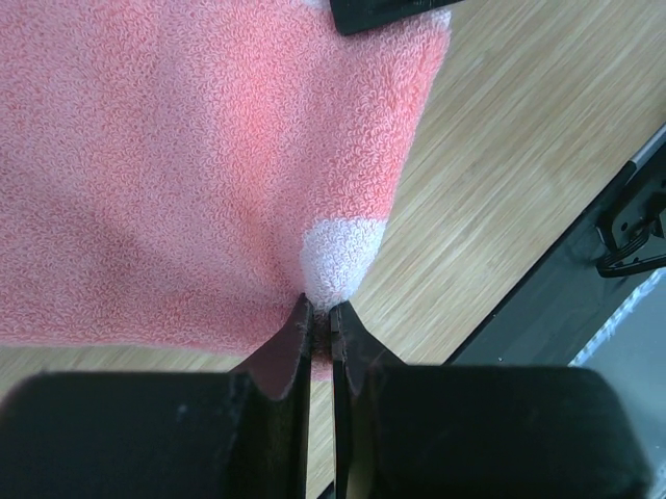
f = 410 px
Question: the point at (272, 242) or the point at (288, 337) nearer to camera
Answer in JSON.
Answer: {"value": "point at (288, 337)"}

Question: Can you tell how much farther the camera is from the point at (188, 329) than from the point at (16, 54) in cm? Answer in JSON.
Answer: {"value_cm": 3.0}

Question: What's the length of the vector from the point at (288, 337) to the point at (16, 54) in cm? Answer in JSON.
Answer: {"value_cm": 10.5}

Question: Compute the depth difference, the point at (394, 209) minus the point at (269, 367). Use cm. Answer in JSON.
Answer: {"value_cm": 11.7}

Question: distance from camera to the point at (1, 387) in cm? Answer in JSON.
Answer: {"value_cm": 15.0}

